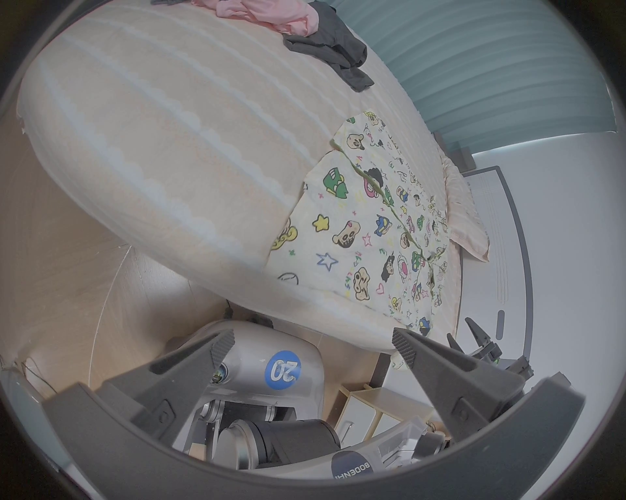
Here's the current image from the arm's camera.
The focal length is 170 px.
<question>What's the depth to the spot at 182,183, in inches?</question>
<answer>Maybe 5 in.</answer>
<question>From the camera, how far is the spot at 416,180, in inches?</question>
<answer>17 in from the camera.</answer>
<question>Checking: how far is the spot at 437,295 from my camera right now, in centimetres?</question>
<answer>Around 44 cm.</answer>
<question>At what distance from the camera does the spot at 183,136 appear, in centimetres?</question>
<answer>Maybe 12 cm.</answer>
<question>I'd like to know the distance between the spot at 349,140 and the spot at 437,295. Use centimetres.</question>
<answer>The distance is about 49 cm.</answer>
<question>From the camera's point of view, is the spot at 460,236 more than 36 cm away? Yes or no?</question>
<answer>Yes.</answer>
